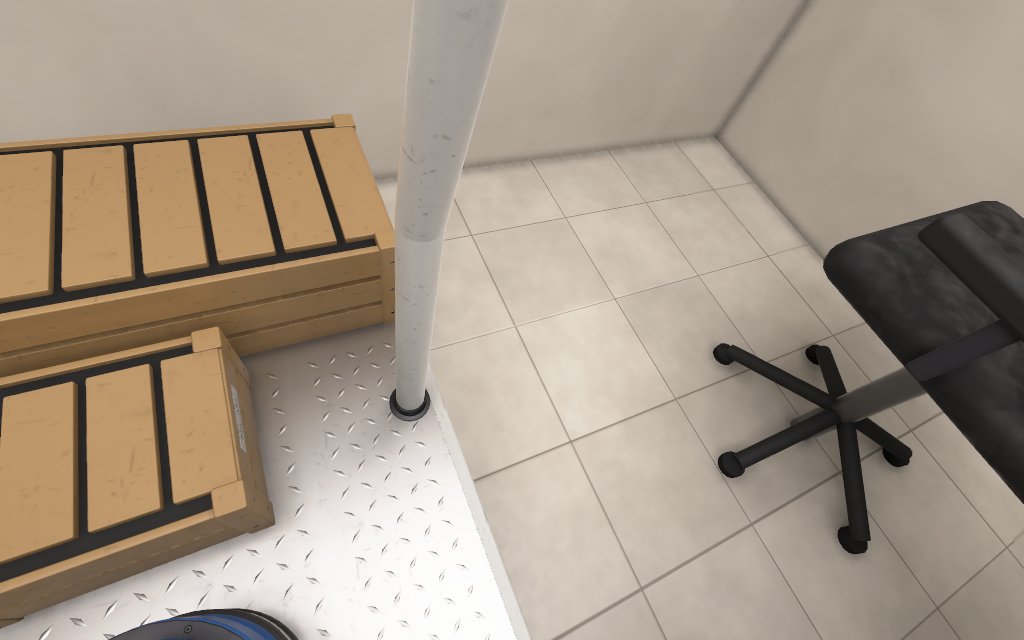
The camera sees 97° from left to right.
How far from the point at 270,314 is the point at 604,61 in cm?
110.4

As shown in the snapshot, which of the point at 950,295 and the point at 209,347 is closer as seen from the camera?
the point at 209,347

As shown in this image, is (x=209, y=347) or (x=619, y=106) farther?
(x=619, y=106)

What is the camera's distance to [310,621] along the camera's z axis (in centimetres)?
52.2

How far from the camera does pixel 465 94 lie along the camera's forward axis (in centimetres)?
22.3

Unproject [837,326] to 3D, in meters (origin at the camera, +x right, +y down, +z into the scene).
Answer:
(0.961, 0.019, 1.346)

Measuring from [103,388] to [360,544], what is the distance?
33.4 cm

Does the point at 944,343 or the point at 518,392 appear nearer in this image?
the point at 944,343

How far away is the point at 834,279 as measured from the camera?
73.2cm

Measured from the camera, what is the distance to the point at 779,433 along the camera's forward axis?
101.3cm

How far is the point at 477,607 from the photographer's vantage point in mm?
563

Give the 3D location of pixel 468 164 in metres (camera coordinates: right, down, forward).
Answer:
(-0.130, -0.463, 1.357)

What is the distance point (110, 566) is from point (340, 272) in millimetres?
377

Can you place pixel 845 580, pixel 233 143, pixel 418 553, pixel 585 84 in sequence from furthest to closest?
1. pixel 585 84
2. pixel 845 580
3. pixel 233 143
4. pixel 418 553

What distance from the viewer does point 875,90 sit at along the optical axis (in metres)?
1.255

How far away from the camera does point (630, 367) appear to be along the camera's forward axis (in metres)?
1.118

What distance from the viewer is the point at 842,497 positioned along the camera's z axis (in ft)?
3.458

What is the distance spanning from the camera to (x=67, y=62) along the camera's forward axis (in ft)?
2.575

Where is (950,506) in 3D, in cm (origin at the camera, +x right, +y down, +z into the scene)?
(106.1, 45.1, 110.3)

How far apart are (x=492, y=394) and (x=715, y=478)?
0.530 m

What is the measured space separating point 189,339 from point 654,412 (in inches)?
35.82

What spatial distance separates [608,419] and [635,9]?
101.6 centimetres

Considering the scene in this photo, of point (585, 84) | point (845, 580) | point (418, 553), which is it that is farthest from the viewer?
point (585, 84)
